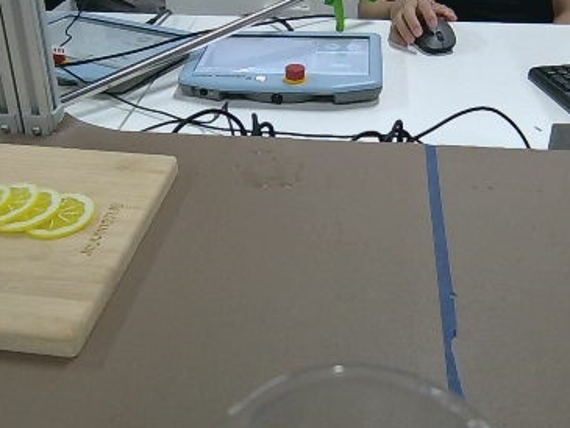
* **camera depth of point [313, 69]:** 41.6in.
* **straight-line distance point [241, 405] to point [269, 64]:** 28.2in.
* **point [324, 200] range from camera:** 24.5in.
* **point [269, 64]/point [241, 405] closer to camera:** Point [241, 405].
* **foreground pick, point [453, 108] vs point [358, 352]:** Point [358, 352].
